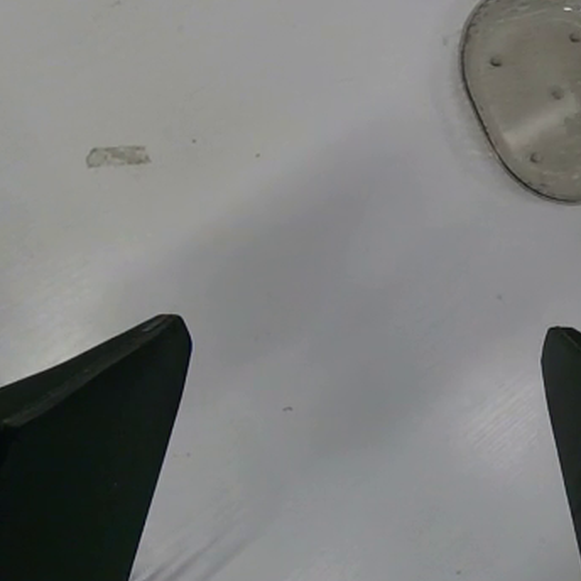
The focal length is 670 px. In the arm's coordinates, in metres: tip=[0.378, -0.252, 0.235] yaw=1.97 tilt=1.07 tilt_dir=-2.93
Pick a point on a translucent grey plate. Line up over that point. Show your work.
Translucent grey plate: at (554, 51)
Where the gripper would land: (246, 351)
Gap right in the image ≈ 0.189 m
Gap up in the image ≈ 0.198 m
Image right, in the arm's axes = (cos(yaw), sin(yaw)) = (cos(1.97), sin(1.97)) = (-0.389, 0.921)
Image up, in the arm's axes = (-sin(yaw), cos(yaw)) = (-0.921, -0.389)
Move = gap right × image right + gap up × image up = 0.189 × (-0.389, 0.921) + 0.198 × (-0.921, -0.389) = (-0.256, 0.097) m
Target = tip + move = (0.378, -0.252) + (-0.256, 0.097) = (0.122, -0.155) m
Distance to move = √((-0.256)² + 0.097²) = 0.274 m
Lined up to begin with (within 0.02 m)? 0.274 ≥ 0.02, so no
